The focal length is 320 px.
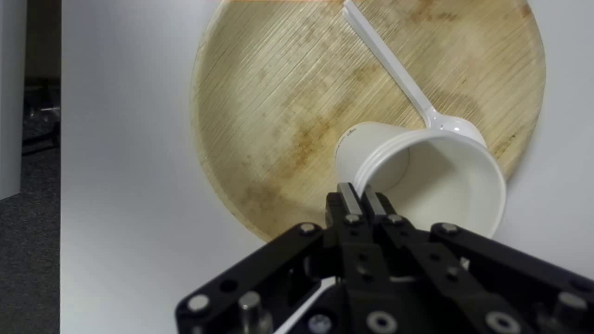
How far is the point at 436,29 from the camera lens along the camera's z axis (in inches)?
8.99

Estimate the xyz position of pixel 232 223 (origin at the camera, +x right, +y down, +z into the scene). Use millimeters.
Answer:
(-60, 58, 320)

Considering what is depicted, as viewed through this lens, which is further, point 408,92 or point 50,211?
point 50,211

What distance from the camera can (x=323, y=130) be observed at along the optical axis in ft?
0.863

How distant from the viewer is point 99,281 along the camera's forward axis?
353mm

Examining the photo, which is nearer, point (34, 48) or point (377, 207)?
point (377, 207)

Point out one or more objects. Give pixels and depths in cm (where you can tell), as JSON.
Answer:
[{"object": "plate", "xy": [273, 92], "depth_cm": 25.6}, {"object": "white plastic spoon", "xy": [389, 65], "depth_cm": 23.5}, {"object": "cup", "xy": [454, 186]}]

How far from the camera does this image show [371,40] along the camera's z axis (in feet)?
0.756

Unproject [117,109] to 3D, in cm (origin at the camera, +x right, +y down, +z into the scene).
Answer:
(-16.3, -5.3, 29.7)

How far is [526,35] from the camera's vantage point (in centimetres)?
20.5

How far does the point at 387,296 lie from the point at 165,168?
0.275 m

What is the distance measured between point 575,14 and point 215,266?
0.386 metres

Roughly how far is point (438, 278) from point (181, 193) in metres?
0.273

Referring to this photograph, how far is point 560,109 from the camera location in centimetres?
26.8

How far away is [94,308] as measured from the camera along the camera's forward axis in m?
0.364

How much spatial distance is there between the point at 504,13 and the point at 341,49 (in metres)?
0.106

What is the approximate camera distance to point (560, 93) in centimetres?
26.4

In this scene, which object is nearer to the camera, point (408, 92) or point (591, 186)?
point (408, 92)
